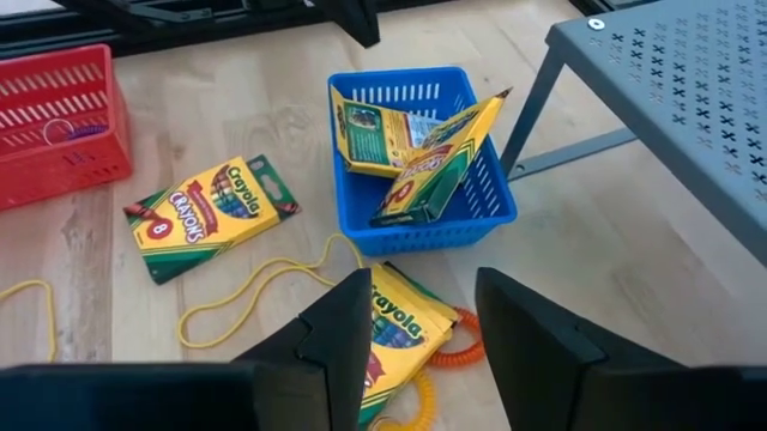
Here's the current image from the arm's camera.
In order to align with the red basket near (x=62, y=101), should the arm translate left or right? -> Hmm, left.
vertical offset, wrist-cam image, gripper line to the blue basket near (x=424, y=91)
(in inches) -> Looks like 1.6 inches up.
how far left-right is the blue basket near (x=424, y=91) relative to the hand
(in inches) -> 0.9 inches to the right or so.
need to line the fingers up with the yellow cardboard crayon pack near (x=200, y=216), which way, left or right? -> Left, I think.
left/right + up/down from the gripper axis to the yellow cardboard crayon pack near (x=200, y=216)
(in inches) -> Shift 6.0 inches to the left and 1.8 inches down.
